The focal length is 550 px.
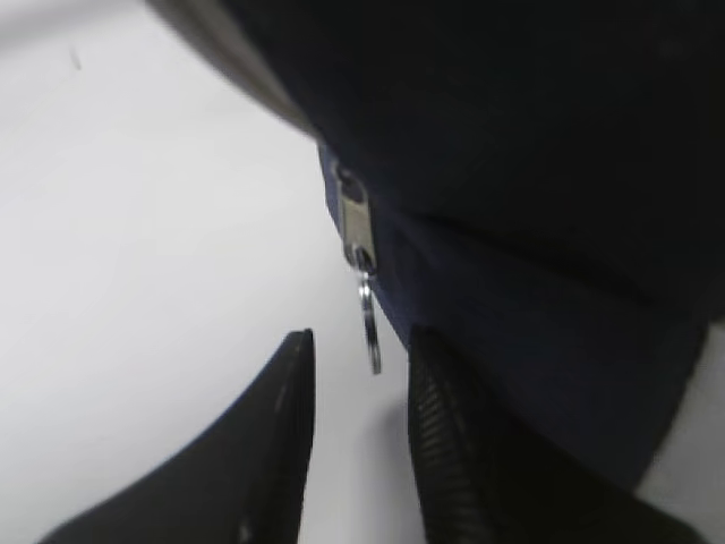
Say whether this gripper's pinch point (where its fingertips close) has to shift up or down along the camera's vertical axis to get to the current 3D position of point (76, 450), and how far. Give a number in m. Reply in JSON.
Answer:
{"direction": "down", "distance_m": 0.039}

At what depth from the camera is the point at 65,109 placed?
1.012 ft

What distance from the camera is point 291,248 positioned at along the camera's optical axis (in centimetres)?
22.2

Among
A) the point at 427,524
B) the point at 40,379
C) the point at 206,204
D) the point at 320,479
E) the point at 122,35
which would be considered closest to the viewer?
the point at 427,524

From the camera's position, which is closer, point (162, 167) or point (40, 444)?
point (40, 444)

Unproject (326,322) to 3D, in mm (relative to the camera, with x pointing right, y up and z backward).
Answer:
(-14, -25, -197)

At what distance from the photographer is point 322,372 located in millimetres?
184

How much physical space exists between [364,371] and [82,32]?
31.8 centimetres

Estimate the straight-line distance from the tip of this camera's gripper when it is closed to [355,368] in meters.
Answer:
0.064

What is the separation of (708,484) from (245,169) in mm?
209

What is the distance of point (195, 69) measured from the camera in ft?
1.048

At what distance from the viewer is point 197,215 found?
0.242 meters

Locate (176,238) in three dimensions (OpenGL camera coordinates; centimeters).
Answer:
(-8.0, 0.5, -23.5)

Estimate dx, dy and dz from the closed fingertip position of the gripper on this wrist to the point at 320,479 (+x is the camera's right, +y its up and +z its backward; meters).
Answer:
(-0.012, -0.042, -0.042)

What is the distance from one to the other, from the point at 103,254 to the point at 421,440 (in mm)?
182

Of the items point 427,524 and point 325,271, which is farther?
point 325,271

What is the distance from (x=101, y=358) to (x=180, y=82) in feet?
0.571

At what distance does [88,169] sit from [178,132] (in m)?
0.046

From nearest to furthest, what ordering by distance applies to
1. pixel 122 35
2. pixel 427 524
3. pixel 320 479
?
pixel 427 524 < pixel 320 479 < pixel 122 35

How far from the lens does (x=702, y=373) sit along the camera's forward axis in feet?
0.538

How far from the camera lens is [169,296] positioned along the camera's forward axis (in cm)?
21.6

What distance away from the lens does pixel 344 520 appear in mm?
155

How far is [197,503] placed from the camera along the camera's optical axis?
0.062 m

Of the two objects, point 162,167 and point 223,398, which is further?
point 162,167

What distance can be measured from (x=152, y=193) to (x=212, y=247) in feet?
0.164

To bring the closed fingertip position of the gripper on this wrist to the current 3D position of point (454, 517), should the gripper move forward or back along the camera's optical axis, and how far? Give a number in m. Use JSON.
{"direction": "back", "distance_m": 0.044}

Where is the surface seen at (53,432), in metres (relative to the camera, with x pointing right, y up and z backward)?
(-0.103, -0.060, -0.186)
